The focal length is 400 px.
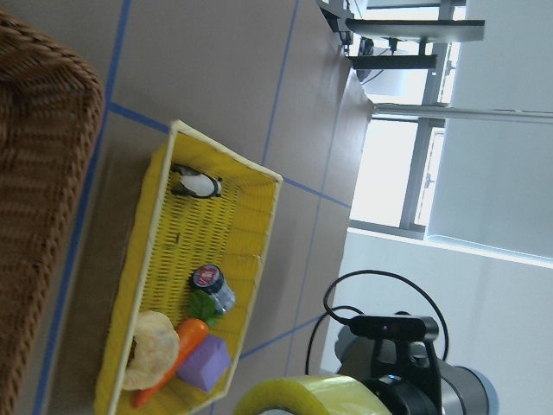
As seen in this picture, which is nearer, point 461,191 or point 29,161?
point 29,161

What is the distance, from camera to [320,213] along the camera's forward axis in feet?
3.851

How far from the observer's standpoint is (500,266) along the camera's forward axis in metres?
2.338

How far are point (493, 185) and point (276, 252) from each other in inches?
80.97

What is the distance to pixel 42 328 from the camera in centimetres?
40.6

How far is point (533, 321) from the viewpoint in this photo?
2.246 meters

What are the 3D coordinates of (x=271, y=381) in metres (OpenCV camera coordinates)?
(-0.003, 0.107, 0.249)

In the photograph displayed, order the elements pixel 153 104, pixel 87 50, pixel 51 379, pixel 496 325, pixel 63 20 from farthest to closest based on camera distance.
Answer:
pixel 496 325, pixel 153 104, pixel 51 379, pixel 87 50, pixel 63 20

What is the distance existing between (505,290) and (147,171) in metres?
2.406

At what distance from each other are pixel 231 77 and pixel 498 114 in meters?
1.106

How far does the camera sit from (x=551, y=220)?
2332 millimetres

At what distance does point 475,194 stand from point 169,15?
8.040 ft

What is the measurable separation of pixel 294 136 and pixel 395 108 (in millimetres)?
730

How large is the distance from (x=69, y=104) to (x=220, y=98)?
307 millimetres

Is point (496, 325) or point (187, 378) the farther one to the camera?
point (496, 325)

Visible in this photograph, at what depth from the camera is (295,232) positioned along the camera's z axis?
102.0 centimetres

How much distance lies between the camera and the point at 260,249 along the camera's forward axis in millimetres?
701

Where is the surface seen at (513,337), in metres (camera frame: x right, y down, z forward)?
(1.352, 0.733, 2.281)

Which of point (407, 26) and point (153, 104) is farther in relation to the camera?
point (407, 26)

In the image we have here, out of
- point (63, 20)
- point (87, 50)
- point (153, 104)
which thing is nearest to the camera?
point (63, 20)

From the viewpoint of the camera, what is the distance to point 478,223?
249.6 cm

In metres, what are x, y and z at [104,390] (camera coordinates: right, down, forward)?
(-0.196, 0.206, 0.456)

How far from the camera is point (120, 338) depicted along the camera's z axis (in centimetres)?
44.9
